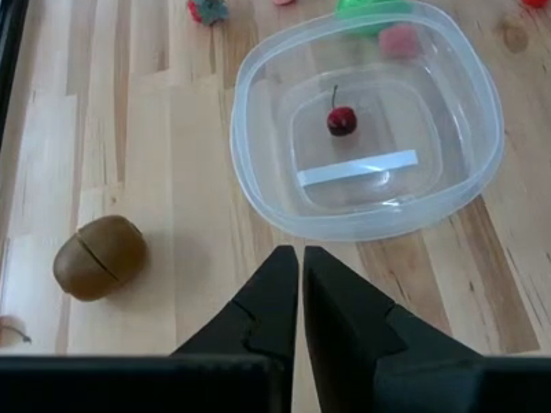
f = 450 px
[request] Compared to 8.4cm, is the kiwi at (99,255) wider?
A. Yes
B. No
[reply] B
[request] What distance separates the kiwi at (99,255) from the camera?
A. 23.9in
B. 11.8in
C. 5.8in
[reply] B
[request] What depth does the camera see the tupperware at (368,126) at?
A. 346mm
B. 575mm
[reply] A
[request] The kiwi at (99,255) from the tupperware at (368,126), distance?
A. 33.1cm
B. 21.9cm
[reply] B
